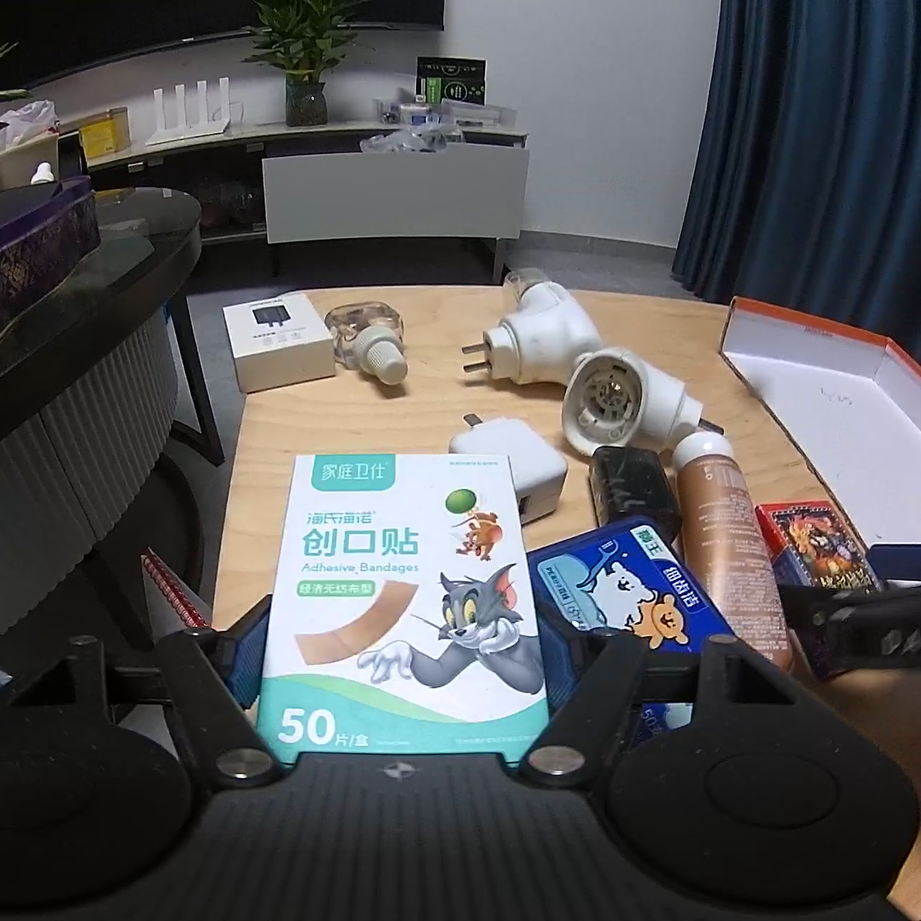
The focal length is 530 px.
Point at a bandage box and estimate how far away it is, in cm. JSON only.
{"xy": [405, 603], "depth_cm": 12.8}
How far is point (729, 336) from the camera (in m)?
0.347
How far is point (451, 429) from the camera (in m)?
0.282
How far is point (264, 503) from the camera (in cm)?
23.9
